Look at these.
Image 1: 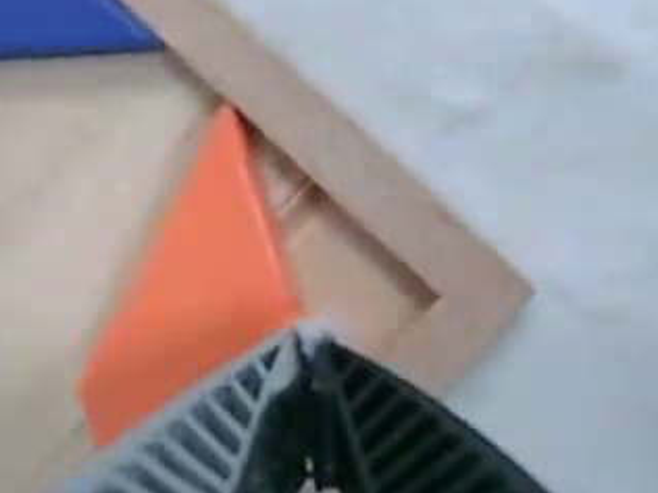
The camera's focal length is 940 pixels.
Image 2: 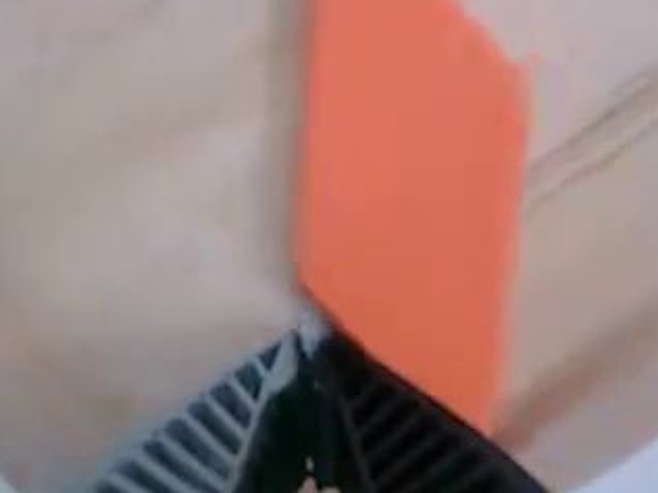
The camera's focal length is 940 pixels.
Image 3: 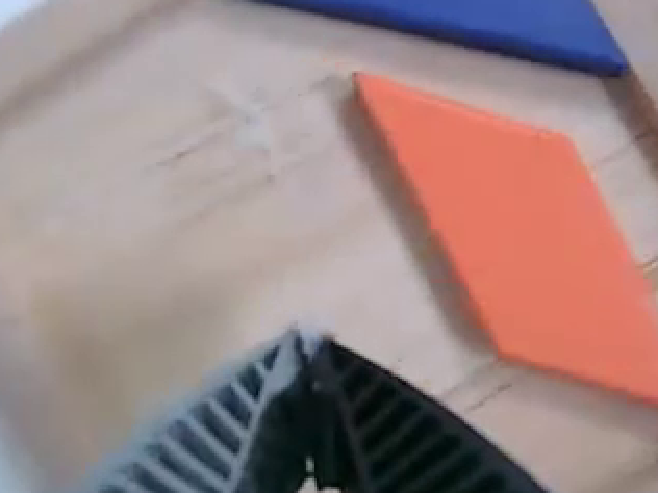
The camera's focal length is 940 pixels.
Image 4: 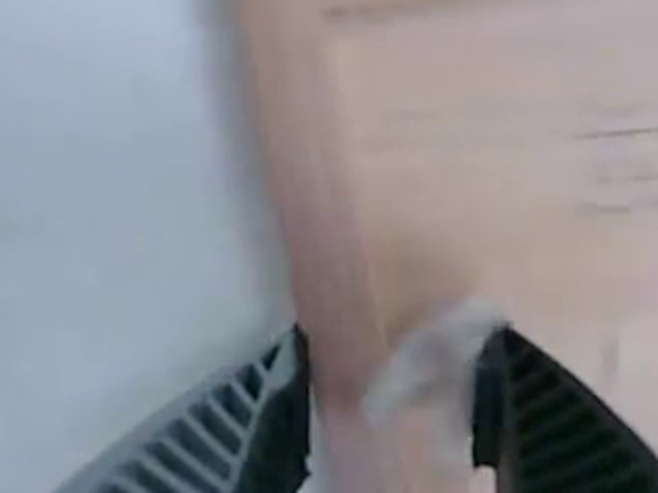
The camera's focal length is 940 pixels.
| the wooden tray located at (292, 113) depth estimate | 111 mm |
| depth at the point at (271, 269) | 118 mm |
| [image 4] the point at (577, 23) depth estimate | 107 mm |
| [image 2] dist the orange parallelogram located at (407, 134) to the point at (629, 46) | 27 mm |
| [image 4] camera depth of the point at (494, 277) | 118 mm |
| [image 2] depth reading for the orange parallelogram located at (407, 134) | 110 mm |
